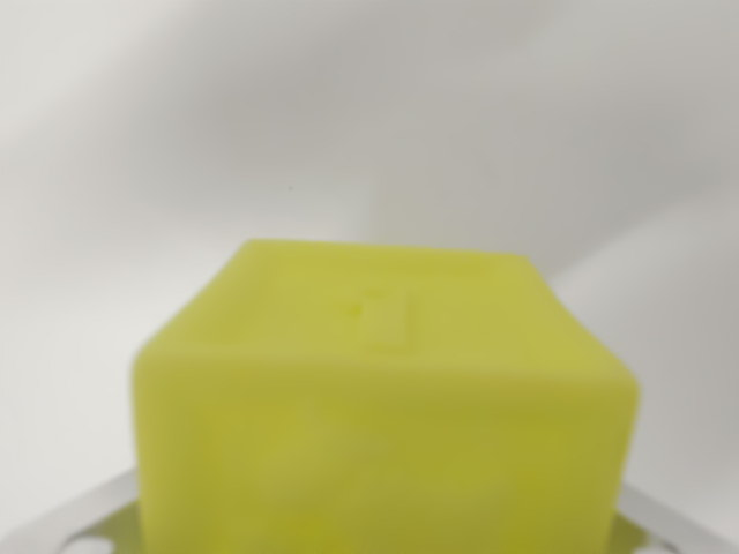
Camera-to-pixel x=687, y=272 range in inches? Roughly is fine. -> 7 inches
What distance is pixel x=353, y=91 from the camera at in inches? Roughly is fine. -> 6 inches
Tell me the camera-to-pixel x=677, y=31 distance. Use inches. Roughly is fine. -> 6 inches
